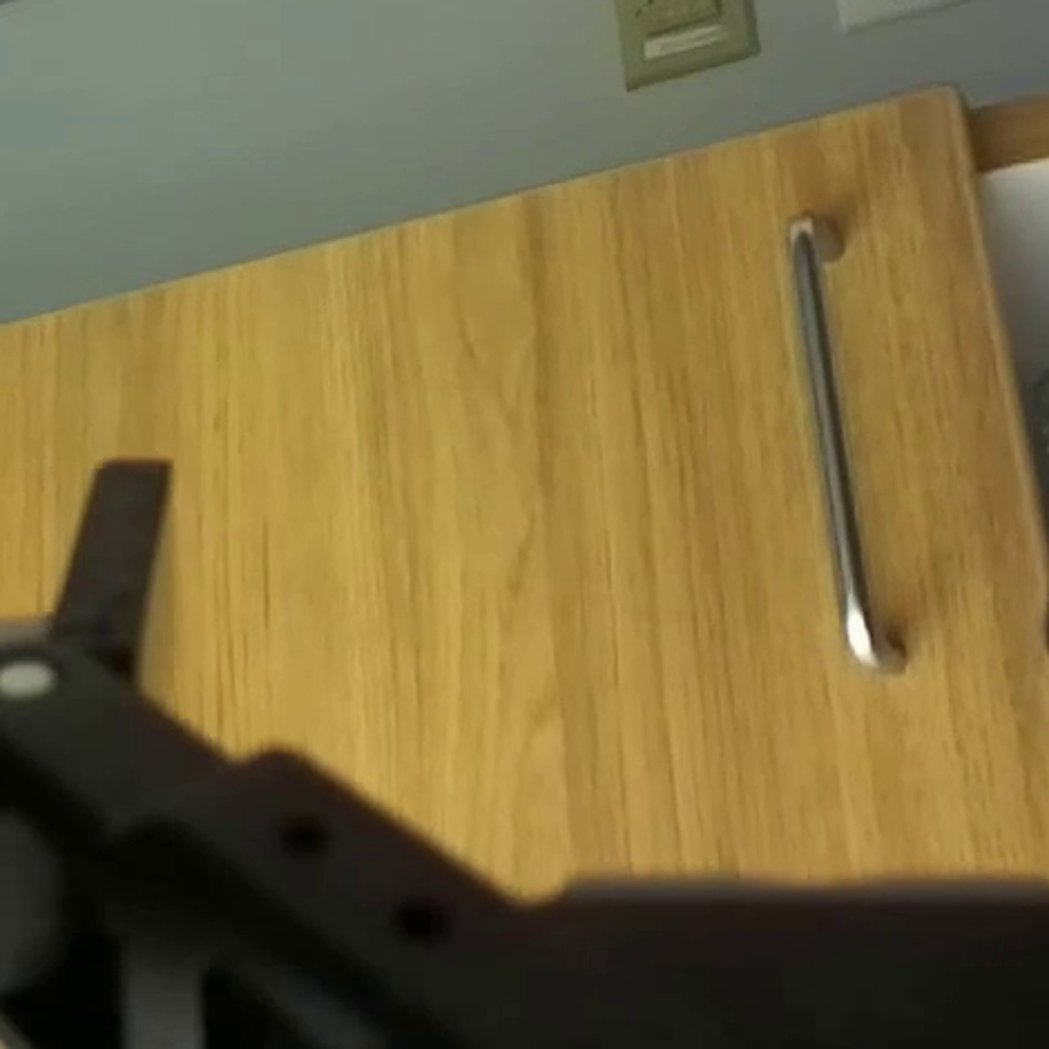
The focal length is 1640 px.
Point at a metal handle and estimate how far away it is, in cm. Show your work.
Location: (811, 237)
Endpoints: (808, 214), (876, 673)
Apparent size = √((876 - 808)² + (673 - 214)²) = 464 px
Actual size ≈ 10.8 cm
Distance from the camera = focal length · actual size / apparent size = 1640 · 10.8 / 464 = 38.2 cm
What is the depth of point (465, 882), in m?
0.09
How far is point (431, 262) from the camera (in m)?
0.47
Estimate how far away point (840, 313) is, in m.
0.41
